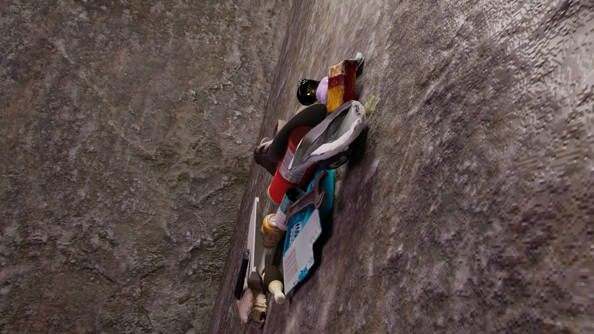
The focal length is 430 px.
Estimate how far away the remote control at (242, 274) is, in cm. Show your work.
Opposite edges: (246, 248), (236, 299)
Actual size across the view ≈ 14.2 cm
Size in pixels = √((246 − 236)² + (299 − 248)²) = 52 px
Depth = focal length × actual size / size in pixels = 430 × 14.2 / 52 = 117.4 cm
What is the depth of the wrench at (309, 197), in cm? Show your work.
Opposite edges: (328, 174), (284, 220)
Actual size across the view ≈ 12.2 cm
Size in pixels = √((328 − 284)² + (220 − 174)²) = 64 px
Depth = focal length × actual size / size in pixels = 430 × 12.2 / 64 = 82.0 cm
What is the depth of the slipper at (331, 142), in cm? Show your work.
Opposite edges: (291, 172), (365, 110)
Actual size across the view ≈ 17.0 cm
Size in pixels = √((365 − 291)² + (172 − 110)²) = 97 px
Depth = focal length × actual size / size in pixels = 430 × 17.0 / 97 = 75.4 cm
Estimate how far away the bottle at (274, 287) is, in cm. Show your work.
Opposite edges: (269, 265), (278, 304)
Actual size across the view ≈ 8.8 cm
Size in pixels = √((278 − 269)² + (304 − 265)²) = 40 px
Depth = focal length × actual size / size in pixels = 430 × 8.8 / 40 = 94.6 cm
